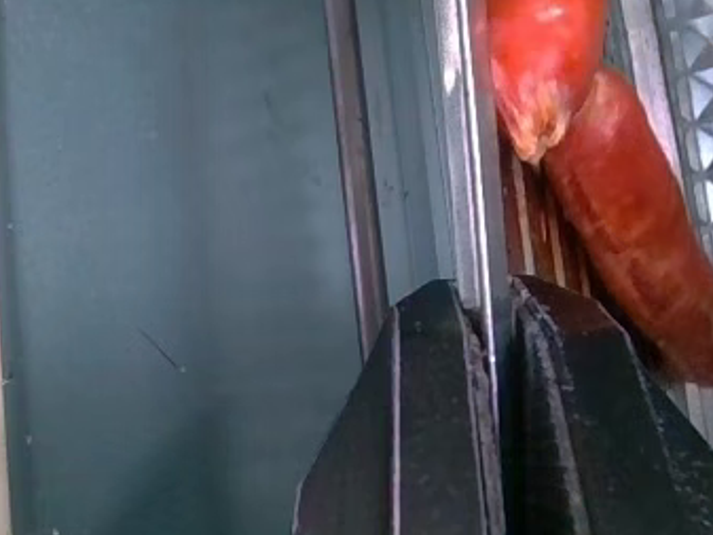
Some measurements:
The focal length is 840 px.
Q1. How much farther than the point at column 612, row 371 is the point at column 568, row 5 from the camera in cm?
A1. My estimate is 2.6 cm.

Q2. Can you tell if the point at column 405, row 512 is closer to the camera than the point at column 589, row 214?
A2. Yes.

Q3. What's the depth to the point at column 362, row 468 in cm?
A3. Somewhere near 6.7 cm.

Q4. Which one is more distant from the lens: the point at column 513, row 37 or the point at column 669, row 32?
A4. I think the point at column 669, row 32.

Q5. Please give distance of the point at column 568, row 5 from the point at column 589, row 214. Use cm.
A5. They're about 3.4 cm apart.

